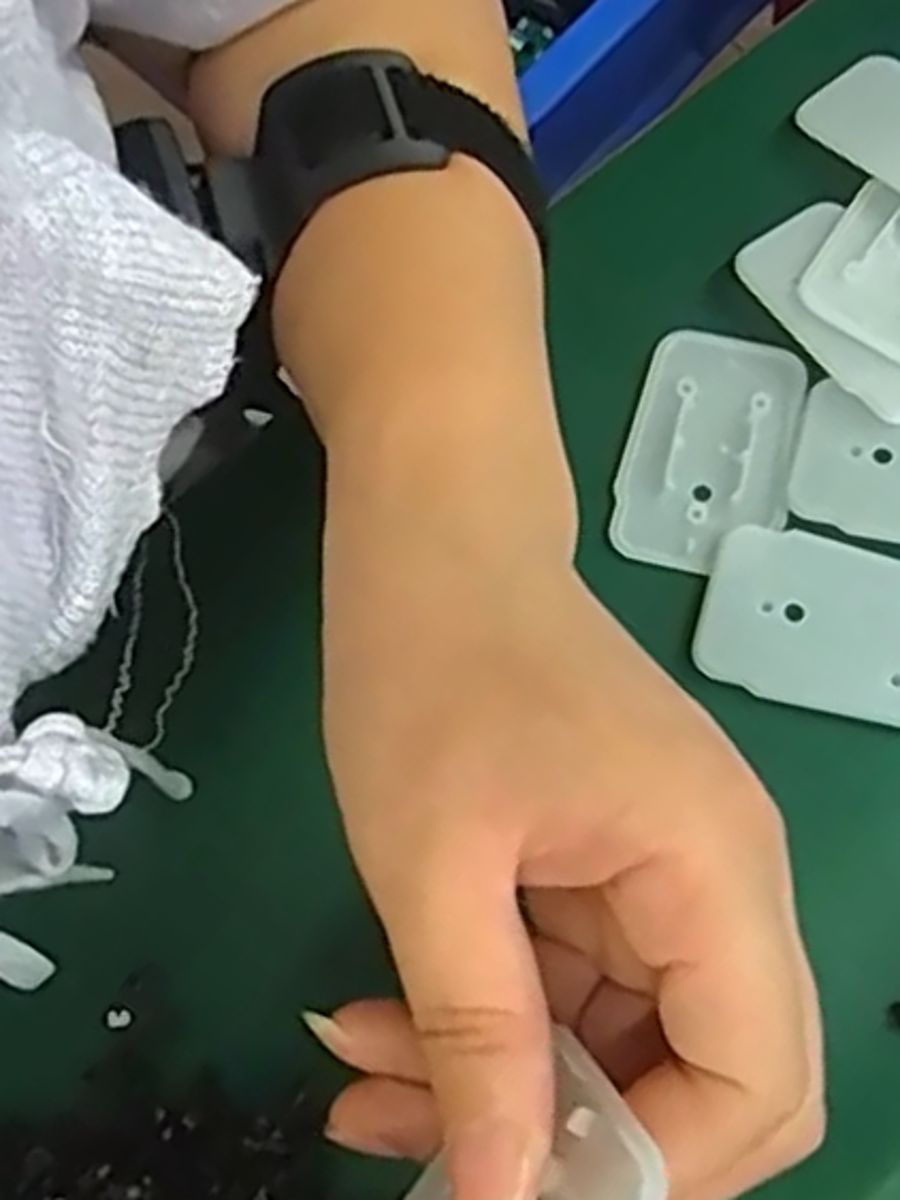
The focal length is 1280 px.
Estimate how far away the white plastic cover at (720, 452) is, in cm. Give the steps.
Opposite edges: (734, 338), (685, 572)
Physical span ≈ 6.5 cm
Span in pixels = √((734 - 685)² + (572 - 338)²) = 239 px
Distance from the camera = focal length × physical span / span in pixels = 1280 × 6.5 / 239 = 34.8 cm
